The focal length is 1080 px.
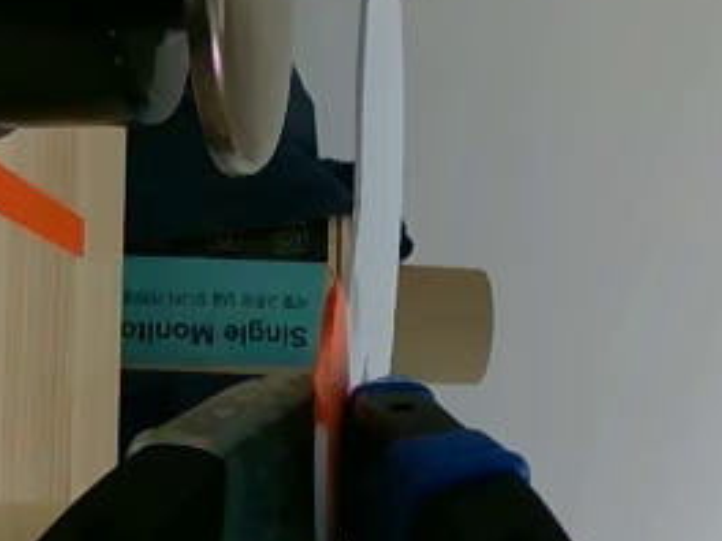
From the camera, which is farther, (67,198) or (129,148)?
(129,148)

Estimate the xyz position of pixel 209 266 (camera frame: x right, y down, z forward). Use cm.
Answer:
(-9.1, -0.1, 66.1)

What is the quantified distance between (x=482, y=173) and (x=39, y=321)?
0.720 m

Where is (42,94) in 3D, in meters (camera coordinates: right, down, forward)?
(-0.040, -0.022, 0.140)

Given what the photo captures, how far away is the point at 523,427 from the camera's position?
1.344 m

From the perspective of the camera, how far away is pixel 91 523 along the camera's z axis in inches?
3.51

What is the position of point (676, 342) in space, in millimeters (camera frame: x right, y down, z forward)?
(372, 85, 1239)

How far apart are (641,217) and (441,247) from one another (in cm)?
21.9

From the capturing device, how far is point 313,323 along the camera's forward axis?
2.167 feet

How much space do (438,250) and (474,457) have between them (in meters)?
1.096

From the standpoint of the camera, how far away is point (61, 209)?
1.672ft

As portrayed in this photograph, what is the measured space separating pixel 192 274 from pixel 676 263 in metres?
0.688

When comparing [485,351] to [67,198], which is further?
[485,351]

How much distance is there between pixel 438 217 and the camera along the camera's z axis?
46.00 inches

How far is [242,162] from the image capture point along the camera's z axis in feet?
0.481

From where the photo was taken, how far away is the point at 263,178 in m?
0.656

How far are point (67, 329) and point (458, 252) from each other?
2.389 ft

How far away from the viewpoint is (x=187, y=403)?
0.620 metres

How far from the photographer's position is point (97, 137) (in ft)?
1.829

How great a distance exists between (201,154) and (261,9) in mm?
505
